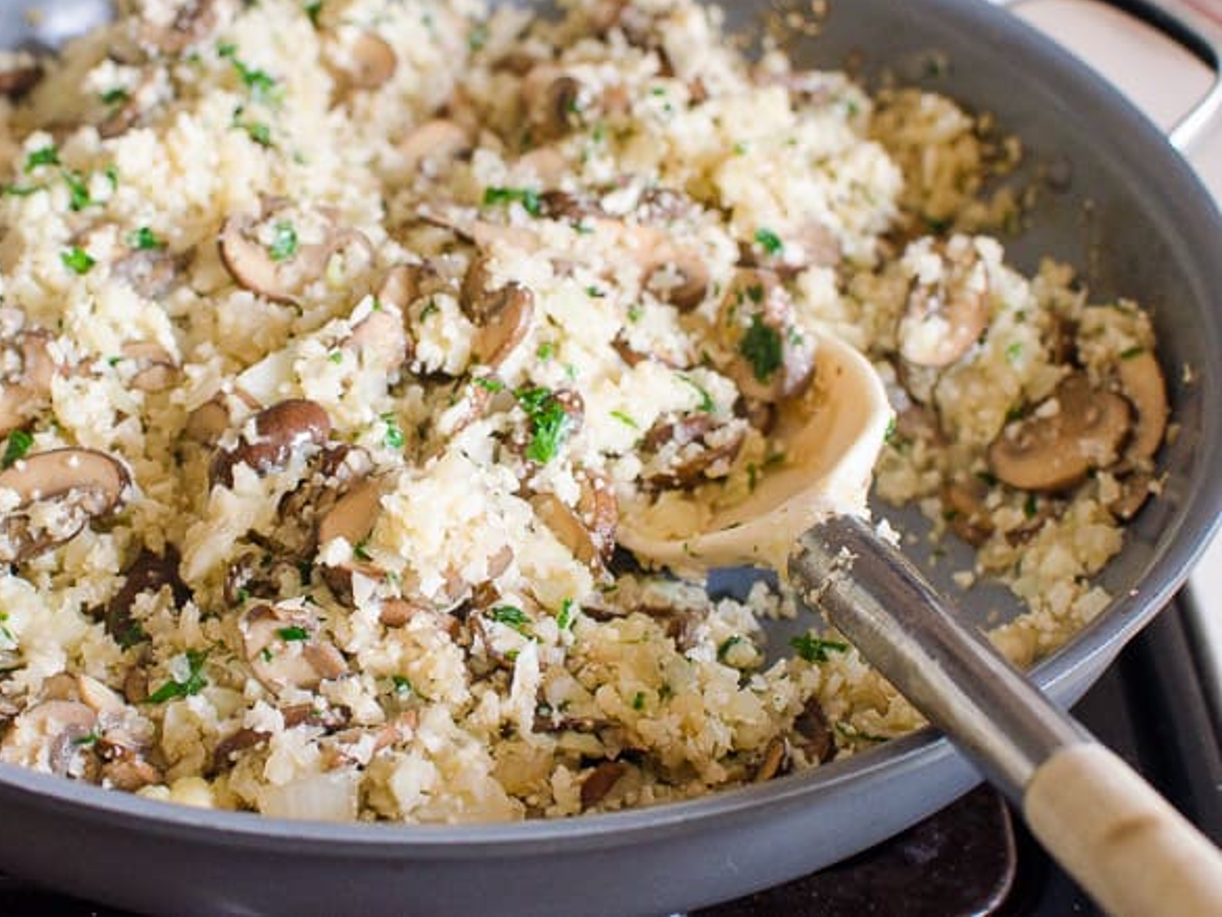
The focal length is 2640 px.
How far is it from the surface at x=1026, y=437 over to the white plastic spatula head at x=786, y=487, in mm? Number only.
52
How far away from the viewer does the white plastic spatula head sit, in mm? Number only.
480
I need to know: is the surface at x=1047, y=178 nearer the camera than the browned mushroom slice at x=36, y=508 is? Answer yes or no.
No
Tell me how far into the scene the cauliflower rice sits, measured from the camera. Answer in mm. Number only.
469
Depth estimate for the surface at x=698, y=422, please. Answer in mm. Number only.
484
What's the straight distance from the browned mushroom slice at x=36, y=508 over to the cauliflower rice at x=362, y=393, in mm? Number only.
61
